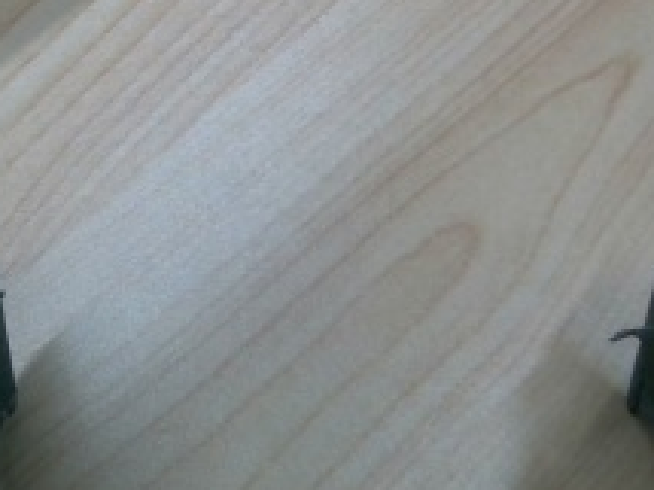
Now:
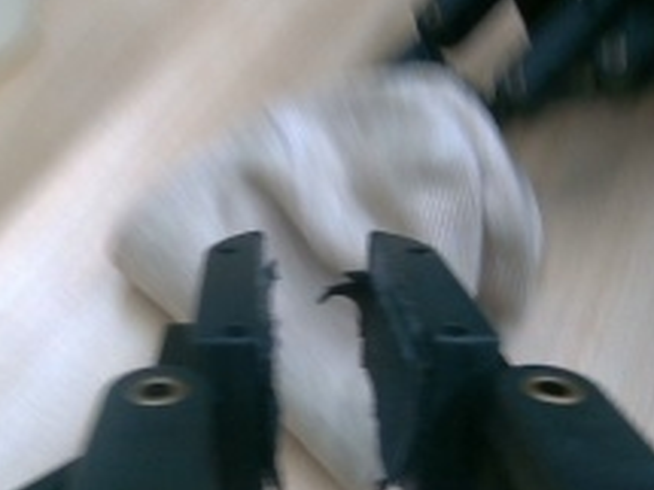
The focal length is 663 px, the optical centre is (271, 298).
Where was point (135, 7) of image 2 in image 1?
out of view
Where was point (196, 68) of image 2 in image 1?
out of view
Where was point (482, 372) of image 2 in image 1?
on the gripper
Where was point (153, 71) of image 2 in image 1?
out of view
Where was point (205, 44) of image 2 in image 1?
out of view
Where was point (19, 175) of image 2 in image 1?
out of view
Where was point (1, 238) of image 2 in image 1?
out of view
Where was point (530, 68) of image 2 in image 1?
out of view
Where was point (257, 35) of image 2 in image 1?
out of view
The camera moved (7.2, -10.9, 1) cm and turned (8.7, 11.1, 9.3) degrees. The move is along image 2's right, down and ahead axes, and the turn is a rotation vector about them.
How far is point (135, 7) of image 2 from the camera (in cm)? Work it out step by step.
In image 1: out of view, so can't triangulate
Depth by eye ~ 24.4 cm
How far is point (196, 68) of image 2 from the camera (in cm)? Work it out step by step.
In image 1: out of view, so can't triangulate
Depth by eye ~ 22.9 cm
